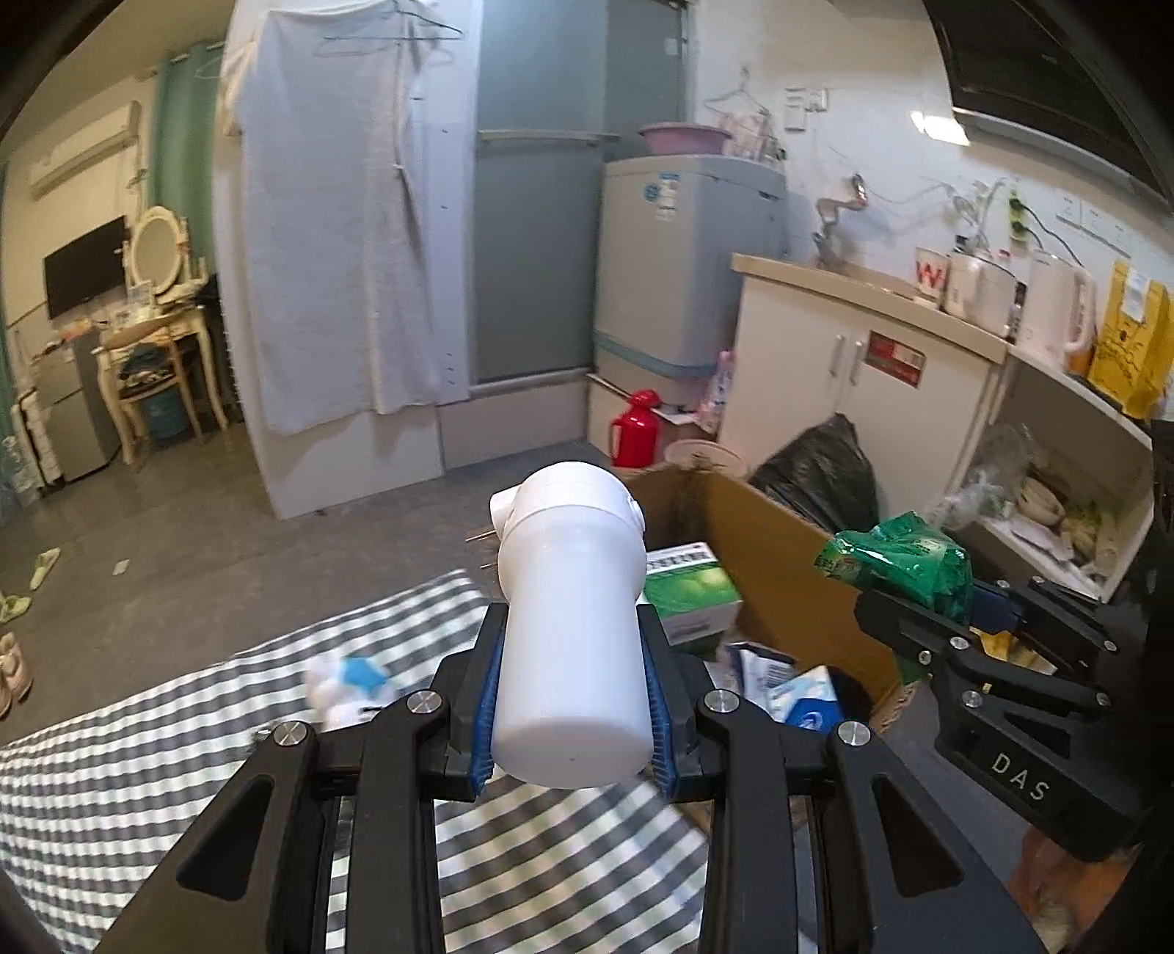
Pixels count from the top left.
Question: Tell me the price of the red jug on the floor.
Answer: Can't tell from the photo.

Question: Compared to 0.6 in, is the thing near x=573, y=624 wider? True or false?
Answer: True

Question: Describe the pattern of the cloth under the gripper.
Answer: Black-and-white checks.

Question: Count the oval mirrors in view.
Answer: One.

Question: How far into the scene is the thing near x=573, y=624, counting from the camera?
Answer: 3.6 in

